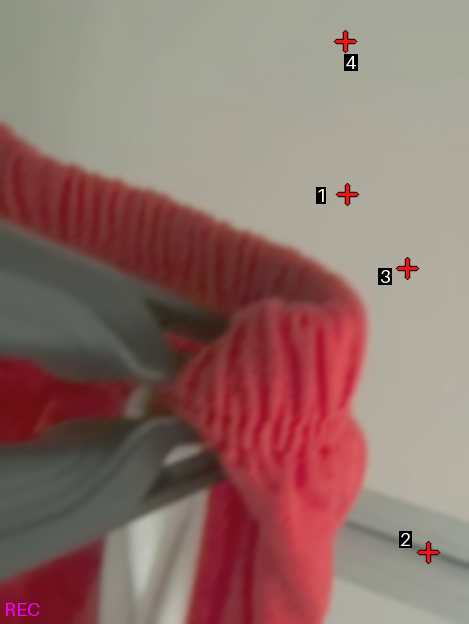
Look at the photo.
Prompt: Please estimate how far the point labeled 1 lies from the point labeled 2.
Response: Roughly 9 inches in a straight line.

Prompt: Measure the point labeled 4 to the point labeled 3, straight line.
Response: Around 5 inches.

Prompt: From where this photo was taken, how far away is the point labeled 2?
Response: It's 17 inches away.

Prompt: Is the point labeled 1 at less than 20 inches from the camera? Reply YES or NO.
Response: YES

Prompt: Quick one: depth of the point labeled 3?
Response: The camera is 16 inches from the point labeled 3.

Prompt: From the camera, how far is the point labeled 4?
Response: That's 15 inches.

